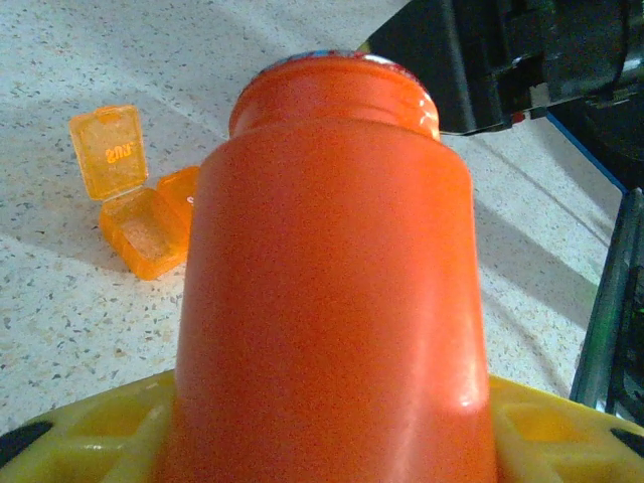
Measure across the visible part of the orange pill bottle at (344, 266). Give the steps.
Physical size ≈ 4.7 cm
Edges: (187, 266), (477, 266)
Size in pixels = 477 - 187 = 290 px
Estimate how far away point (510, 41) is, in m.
0.149
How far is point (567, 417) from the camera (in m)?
0.061
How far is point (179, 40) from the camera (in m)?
0.285
